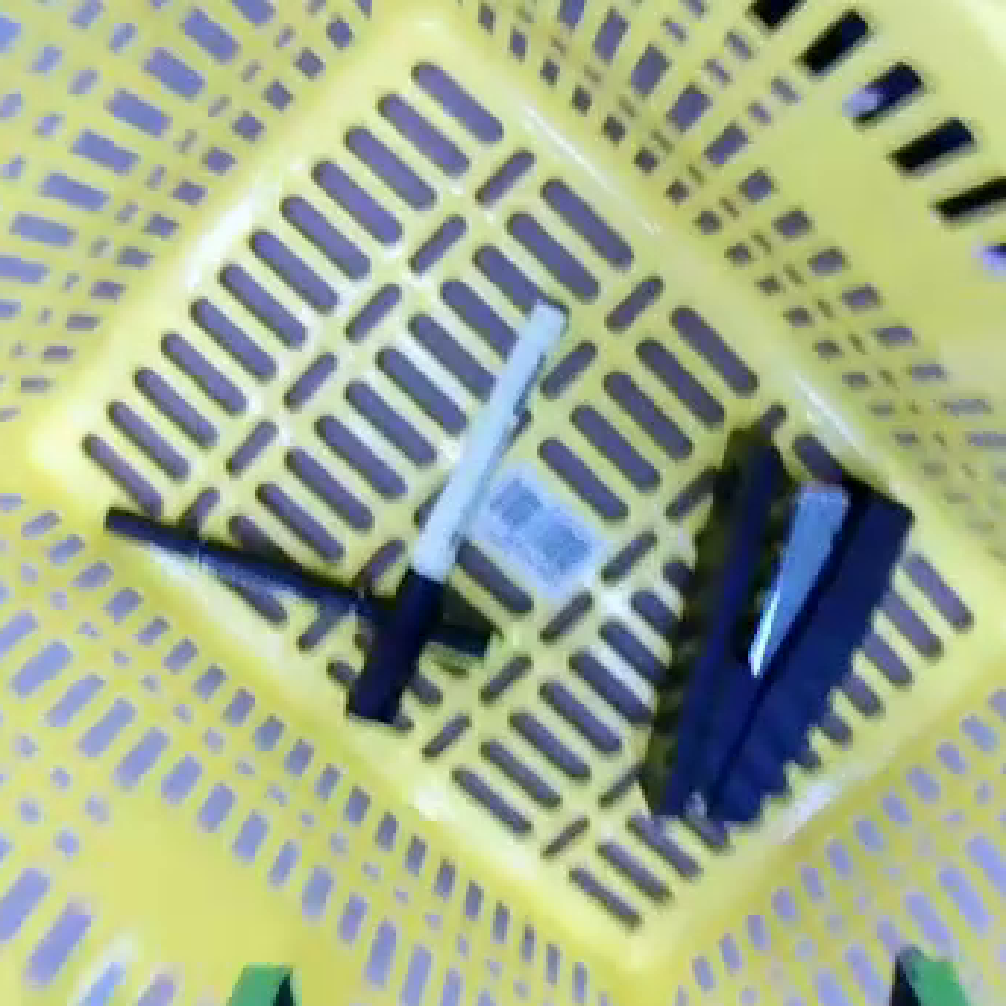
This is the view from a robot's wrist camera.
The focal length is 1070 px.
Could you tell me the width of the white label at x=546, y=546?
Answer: 4 centimeters
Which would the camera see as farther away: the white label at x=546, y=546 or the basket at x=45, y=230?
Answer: The white label
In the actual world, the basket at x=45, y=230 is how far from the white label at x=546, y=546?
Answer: 17 centimeters
